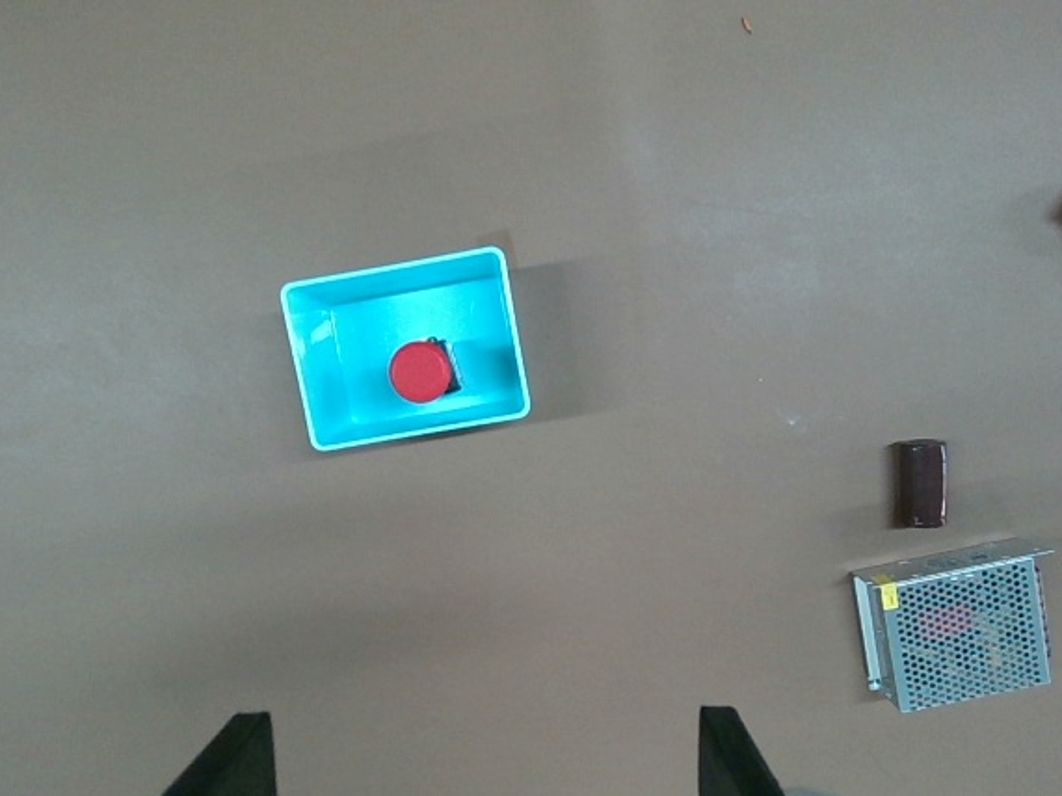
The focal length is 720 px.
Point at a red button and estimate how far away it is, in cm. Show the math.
Pixel: (421, 367)
Opposite edges: (393, 385), (449, 357)
Span in pixels = √((449 − 393)² + (385 − 357)²) = 63 px
Physical span ≈ 4.0 cm
Depth = focal length × physical span ÷ span in pixels = 720 × 4.0 ÷ 63 = 45.7 cm
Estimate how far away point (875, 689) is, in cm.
55.4
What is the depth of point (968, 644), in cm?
51.5
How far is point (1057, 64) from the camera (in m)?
0.493
